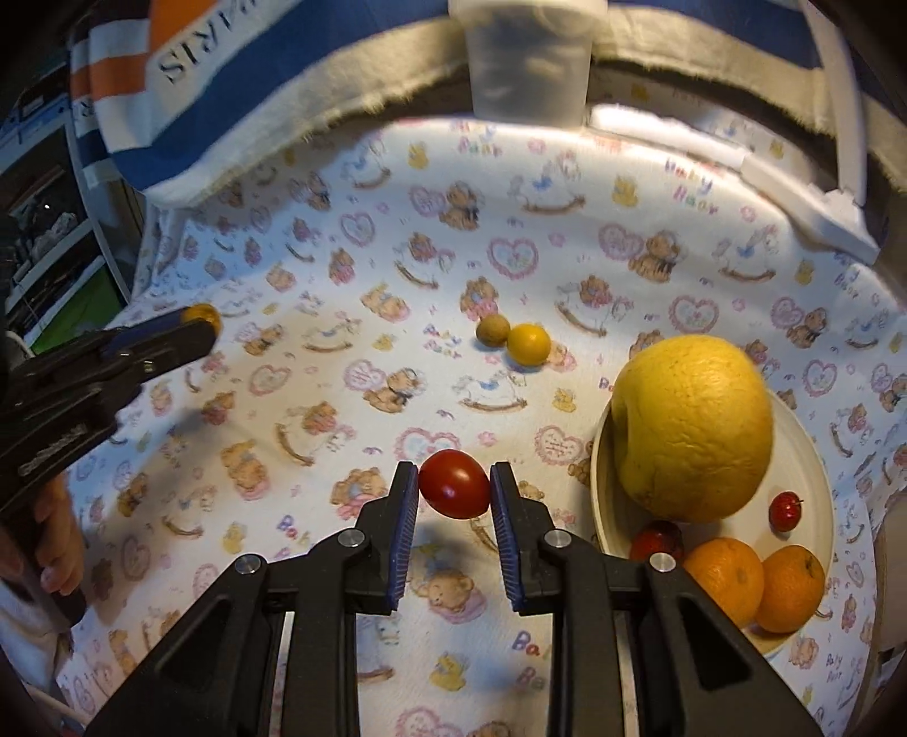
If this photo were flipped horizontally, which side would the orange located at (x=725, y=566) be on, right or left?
left

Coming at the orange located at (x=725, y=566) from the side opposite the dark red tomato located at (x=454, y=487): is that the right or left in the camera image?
right

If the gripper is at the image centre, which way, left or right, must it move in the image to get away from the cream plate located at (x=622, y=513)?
left

